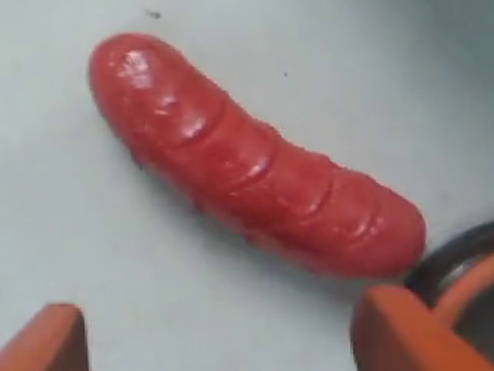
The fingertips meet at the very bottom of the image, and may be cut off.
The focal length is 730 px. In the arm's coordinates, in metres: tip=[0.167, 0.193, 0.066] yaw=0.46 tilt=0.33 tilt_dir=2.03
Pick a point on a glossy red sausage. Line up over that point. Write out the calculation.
Glossy red sausage: at (322, 214)
Spot straight below the gripper: (224, 269)
Error right in the picture ≈ 0.023 m
Error up in the picture ≈ 0.018 m
Picture right, in the arm's axes = (cos(yaw), sin(yaw)) = (cos(0.46), sin(0.46)) = (0.896, 0.444)
Picture up, in the arm's axes = (-sin(yaw), cos(yaw)) = (-0.444, 0.896)
Move = error right × picture right + error up × picture up = 0.023 × (0.896, 0.444) + 0.018 × (-0.444, 0.896) = (0.013, 0.026) m
Target = tip + move = (0.167, 0.193) + (0.013, 0.026) = (0.180, 0.219) m
Length of the move = √(0.013² + 0.026²) = 0.029 m
Already lined up (within 0.02 m)? 0.029 ≥ 0.02, so no
